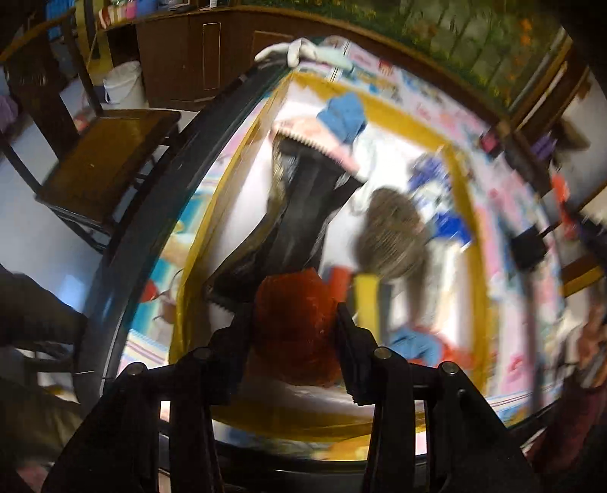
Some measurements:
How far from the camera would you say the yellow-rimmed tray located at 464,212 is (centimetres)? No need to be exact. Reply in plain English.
The camera is separated from the yellow-rimmed tray located at 464,212 by 20 cm.
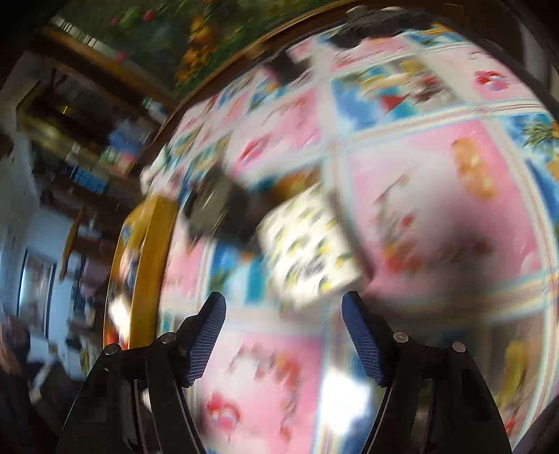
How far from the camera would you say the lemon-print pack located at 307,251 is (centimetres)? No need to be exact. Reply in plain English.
The camera is separated from the lemon-print pack located at 307,251 by 14 cm.
